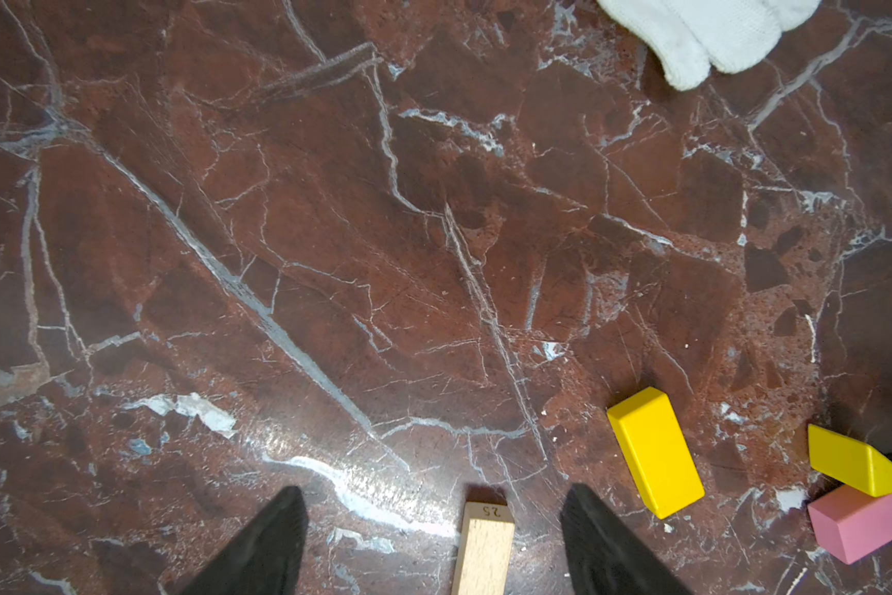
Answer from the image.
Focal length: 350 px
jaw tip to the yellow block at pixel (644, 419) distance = 13.9 centimetres
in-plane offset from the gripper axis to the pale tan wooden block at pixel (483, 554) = right: 2.5 centimetres / down: 10.1 centimetres
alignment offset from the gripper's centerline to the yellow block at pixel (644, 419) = right: 11.0 centimetres / down: 4.3 centimetres
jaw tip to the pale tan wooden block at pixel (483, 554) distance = 11.3 centimetres
